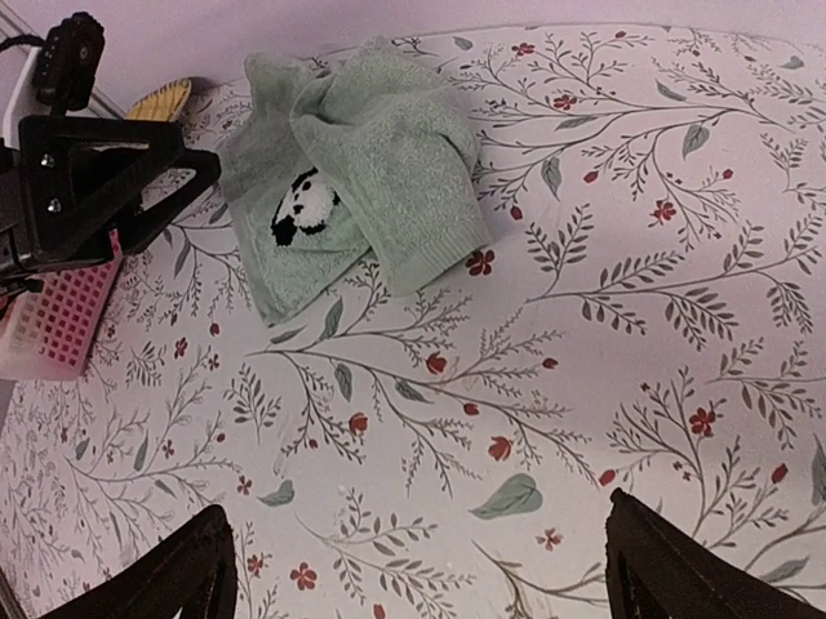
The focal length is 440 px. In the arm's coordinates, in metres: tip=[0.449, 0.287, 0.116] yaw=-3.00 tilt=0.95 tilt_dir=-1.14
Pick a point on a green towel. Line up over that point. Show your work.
Green towel: at (351, 160)
Where the gripper would land: (507, 514)
Offset right in the picture ≈ -0.059 m
Offset up in the picture ≈ 0.189 m
Picture right, in the arm's axes = (cos(yaw), sin(yaw)) = (cos(-3.00), sin(-3.00)) = (-0.990, -0.141)
Picture up, in the arm's axes = (-sin(yaw), cos(yaw)) = (0.141, -0.990)
Move = offset right × picture right + offset up × picture up = -0.059 × (-0.990, -0.141) + 0.189 × (0.141, -0.990) = (0.085, -0.179) m
Target = tip + move = (0.449, 0.287) + (0.085, -0.179) = (0.534, 0.108) m
Distance to move = √(0.085² + (-0.179)²) = 0.198 m
Lined up to begin with (within 0.02 m)? 0.198 ≥ 0.02, so no
